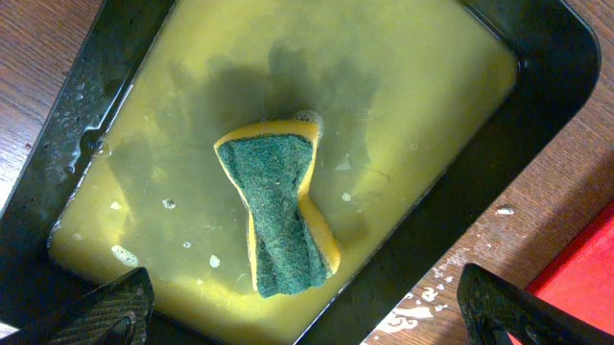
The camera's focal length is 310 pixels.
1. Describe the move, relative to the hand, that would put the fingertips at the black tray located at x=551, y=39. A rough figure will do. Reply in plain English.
The arm brings its fingertips to the black tray located at x=551, y=39 by translating the gripper 4 in right, 3 in up and 3 in forward.
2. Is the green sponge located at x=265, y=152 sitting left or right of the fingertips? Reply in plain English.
The side of the gripper that the green sponge located at x=265, y=152 is on is the left.
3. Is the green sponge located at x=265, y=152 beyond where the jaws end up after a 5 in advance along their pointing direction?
Nope.
